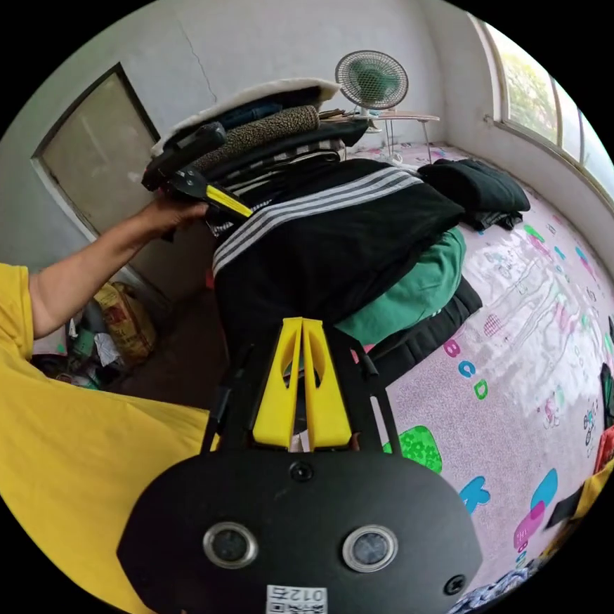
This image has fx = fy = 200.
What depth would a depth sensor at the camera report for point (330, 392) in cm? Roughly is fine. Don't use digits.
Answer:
seven centimetres
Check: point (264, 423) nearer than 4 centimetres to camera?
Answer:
no
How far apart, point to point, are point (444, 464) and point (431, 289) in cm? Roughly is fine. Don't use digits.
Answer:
thirty-eight centimetres
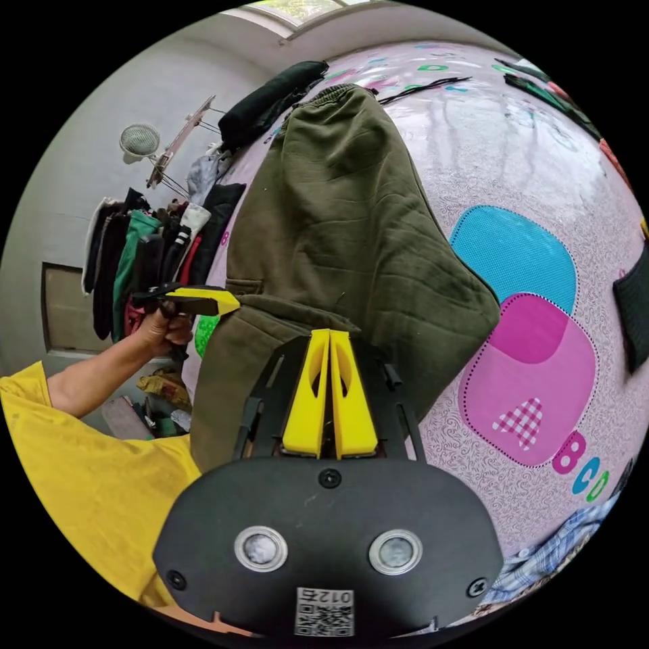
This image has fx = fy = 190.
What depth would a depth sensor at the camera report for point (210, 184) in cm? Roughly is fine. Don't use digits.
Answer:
seventy-one centimetres
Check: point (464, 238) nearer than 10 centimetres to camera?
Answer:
no
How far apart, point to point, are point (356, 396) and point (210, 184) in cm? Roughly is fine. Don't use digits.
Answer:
one hundred nineteen centimetres
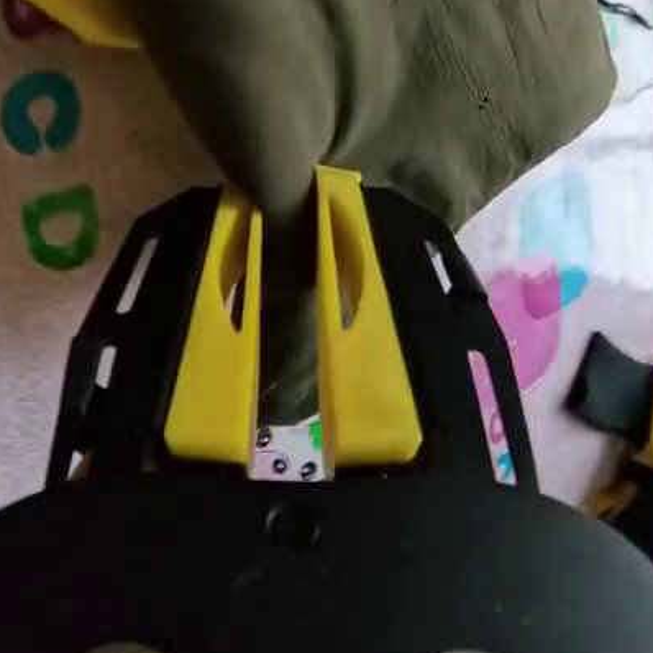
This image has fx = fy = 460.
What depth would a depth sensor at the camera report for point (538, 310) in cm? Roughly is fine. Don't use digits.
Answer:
fifty-two centimetres
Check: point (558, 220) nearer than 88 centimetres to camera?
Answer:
yes
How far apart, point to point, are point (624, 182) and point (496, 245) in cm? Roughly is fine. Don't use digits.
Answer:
twenty-nine centimetres
